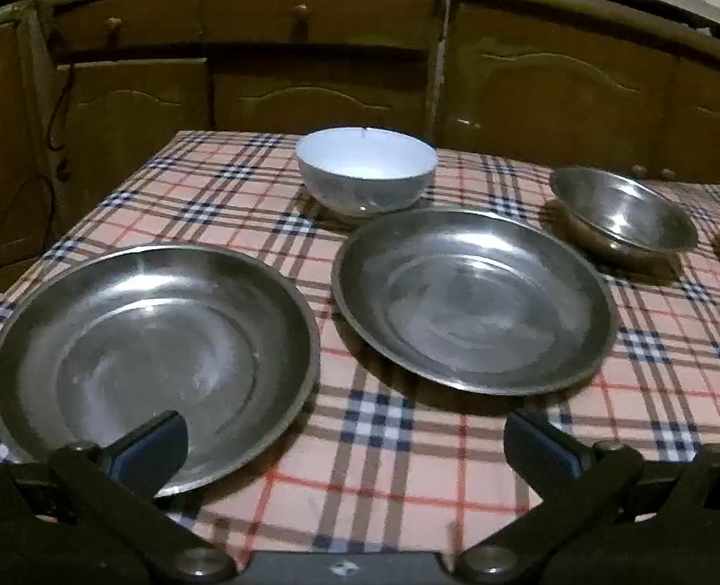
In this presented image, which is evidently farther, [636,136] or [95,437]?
[636,136]

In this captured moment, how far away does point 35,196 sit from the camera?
0.893m

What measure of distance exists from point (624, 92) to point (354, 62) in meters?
0.428

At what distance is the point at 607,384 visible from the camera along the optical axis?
0.303 metres

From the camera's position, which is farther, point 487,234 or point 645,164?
point 645,164

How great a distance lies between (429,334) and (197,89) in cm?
66.0

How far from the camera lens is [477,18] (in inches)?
25.08

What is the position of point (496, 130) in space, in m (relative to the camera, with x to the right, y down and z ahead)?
(0.216, -0.256, 0.730)

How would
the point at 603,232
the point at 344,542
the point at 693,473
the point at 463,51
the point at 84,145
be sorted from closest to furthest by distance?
the point at 693,473 → the point at 344,542 → the point at 603,232 → the point at 463,51 → the point at 84,145

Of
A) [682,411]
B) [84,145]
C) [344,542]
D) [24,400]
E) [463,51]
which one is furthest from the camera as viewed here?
[84,145]

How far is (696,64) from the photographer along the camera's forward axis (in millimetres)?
583

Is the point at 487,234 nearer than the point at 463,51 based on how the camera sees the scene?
Yes

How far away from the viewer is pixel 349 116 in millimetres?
767

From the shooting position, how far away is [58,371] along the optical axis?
274 millimetres

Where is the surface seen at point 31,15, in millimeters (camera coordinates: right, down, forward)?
(-644, -556, 699)

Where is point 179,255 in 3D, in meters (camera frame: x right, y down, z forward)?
(-0.134, -0.028, 0.350)

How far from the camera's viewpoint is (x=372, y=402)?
290 mm

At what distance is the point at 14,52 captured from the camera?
0.706 metres

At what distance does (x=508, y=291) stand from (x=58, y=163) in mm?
967

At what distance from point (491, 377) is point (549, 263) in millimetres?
141

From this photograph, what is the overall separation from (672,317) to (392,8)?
55.7 cm

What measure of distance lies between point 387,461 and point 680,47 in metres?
0.752

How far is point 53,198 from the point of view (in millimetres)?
927
